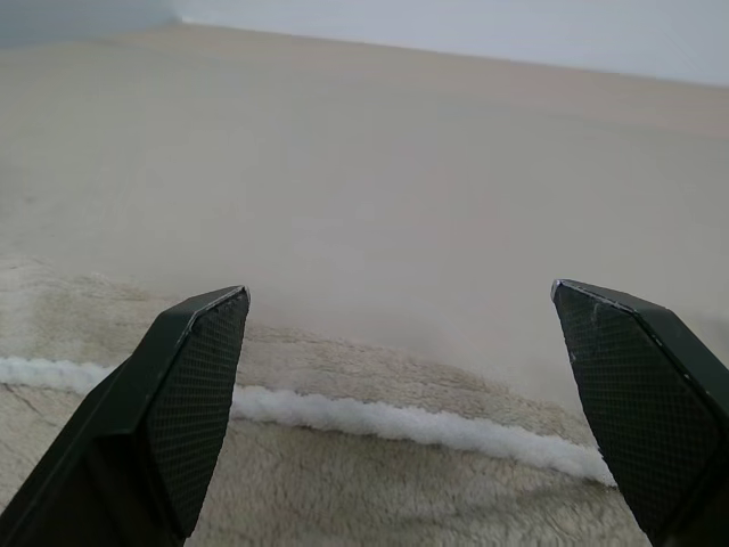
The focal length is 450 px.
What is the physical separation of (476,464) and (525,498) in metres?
0.014

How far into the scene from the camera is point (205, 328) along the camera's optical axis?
78mm

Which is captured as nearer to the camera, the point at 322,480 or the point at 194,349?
the point at 194,349

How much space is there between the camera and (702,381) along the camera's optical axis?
0.061 metres

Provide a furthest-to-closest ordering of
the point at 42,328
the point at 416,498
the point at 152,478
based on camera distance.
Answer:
1. the point at 42,328
2. the point at 416,498
3. the point at 152,478

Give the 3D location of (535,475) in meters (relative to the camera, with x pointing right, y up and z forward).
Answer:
(0.046, -0.053, 0.116)

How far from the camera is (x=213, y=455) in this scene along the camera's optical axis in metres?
0.079

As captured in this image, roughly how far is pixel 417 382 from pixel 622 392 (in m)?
0.072

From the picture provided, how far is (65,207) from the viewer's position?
26.2 centimetres

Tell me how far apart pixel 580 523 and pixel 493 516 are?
0.80 inches

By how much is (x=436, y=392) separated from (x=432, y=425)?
12 mm

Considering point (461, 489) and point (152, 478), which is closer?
point (152, 478)

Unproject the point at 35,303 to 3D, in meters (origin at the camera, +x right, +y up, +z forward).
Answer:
(-0.132, -0.013, 0.180)

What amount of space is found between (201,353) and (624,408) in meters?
0.072

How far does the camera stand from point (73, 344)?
15.9 centimetres

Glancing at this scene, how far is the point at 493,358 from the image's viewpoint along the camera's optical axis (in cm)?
15.0

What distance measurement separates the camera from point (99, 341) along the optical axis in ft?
0.528

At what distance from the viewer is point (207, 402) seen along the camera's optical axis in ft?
0.253

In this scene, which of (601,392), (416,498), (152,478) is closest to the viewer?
(152,478)

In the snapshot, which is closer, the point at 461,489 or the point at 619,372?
the point at 619,372

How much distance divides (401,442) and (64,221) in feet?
0.755

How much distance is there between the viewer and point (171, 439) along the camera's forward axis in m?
0.063

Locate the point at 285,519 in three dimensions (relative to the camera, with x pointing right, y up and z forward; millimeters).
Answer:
(-19, -63, 113)
